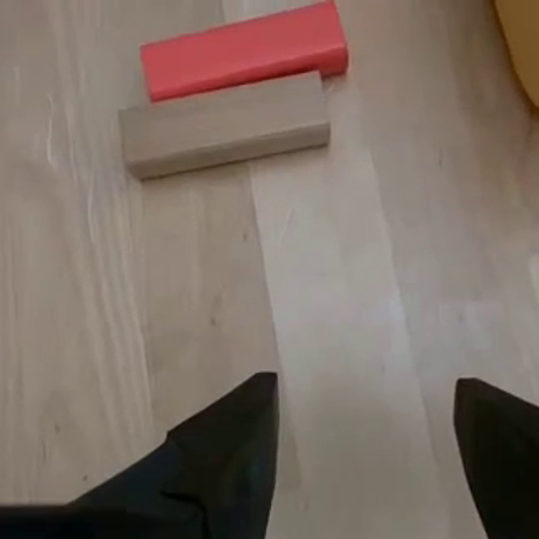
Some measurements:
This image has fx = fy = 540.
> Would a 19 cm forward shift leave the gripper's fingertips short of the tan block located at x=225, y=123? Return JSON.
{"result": false}
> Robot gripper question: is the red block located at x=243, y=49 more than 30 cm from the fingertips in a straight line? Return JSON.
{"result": false}
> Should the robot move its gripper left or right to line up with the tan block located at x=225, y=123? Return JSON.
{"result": "left"}
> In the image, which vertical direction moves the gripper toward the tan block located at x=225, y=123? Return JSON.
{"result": "up"}
